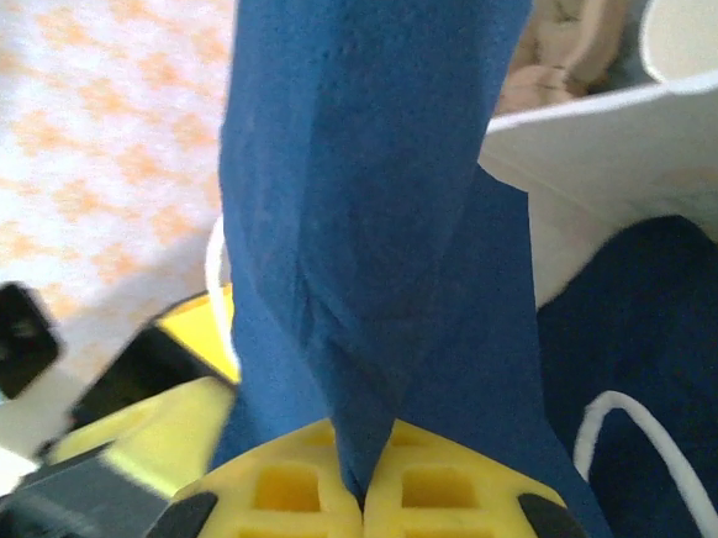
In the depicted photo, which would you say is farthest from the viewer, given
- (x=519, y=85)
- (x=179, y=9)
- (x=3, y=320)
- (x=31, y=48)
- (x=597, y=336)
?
(x=179, y=9)

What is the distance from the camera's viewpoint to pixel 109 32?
2.145 feet

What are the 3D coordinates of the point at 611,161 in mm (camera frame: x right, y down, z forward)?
(94, -40, 176)

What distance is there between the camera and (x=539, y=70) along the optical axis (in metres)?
0.377

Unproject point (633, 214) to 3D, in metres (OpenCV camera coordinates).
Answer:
(0.146, -0.029, 0.252)

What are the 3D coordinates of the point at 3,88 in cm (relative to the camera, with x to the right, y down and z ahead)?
(-43.4, -22.0, 58.4)

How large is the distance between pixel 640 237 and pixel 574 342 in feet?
0.231

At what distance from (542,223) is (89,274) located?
0.625m

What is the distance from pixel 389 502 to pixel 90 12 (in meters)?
0.777

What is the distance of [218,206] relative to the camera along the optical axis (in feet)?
2.520

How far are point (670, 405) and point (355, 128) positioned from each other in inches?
9.09

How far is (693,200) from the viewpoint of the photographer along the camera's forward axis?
0.219 metres

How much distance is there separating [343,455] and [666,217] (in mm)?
250

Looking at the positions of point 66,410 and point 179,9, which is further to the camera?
point 179,9

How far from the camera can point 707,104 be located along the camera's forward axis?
0.122 m

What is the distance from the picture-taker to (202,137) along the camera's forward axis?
0.746 meters

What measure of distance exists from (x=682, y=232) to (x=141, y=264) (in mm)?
660

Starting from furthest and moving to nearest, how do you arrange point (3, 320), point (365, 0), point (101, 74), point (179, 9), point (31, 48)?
point (179, 9)
point (101, 74)
point (31, 48)
point (3, 320)
point (365, 0)

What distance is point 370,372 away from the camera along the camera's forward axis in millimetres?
75

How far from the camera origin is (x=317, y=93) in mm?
69

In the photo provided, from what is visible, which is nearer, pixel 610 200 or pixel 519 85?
pixel 610 200

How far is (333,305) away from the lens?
0.074m

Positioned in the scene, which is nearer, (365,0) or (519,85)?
(365,0)
